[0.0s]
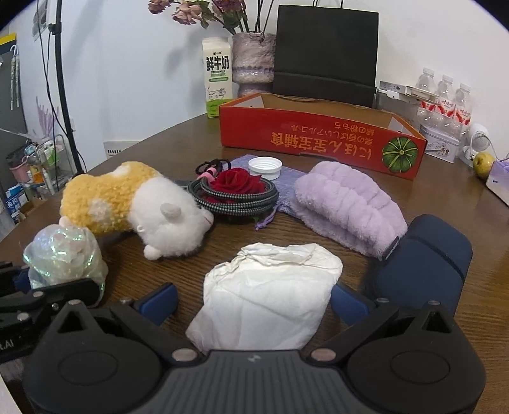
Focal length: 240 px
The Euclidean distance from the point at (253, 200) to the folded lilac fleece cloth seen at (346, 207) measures 82 mm.
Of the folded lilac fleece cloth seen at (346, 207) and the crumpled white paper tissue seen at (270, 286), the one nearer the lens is the crumpled white paper tissue.
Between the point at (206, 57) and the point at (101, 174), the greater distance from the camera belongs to the point at (206, 57).
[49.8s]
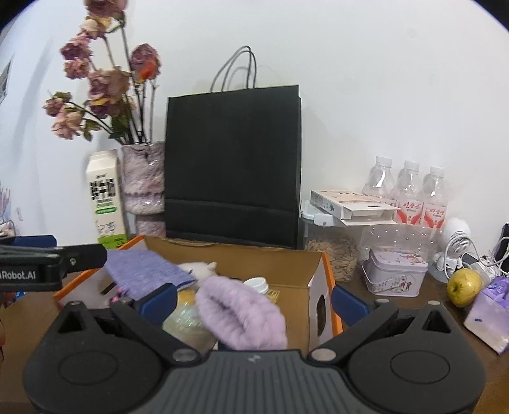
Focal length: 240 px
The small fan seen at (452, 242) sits 348 mm from the camera.
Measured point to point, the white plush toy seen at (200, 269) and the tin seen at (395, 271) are 314 mm apart.
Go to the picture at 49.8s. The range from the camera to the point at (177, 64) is 448 mm.
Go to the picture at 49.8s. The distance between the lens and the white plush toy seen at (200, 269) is 352 mm.
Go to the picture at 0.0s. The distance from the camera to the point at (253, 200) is 210 mm.
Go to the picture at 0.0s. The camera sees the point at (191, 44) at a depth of 616 mm.
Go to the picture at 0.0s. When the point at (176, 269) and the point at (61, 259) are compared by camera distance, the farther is the point at (176, 269).
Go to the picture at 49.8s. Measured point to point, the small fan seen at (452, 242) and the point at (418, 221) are 91 mm apart.
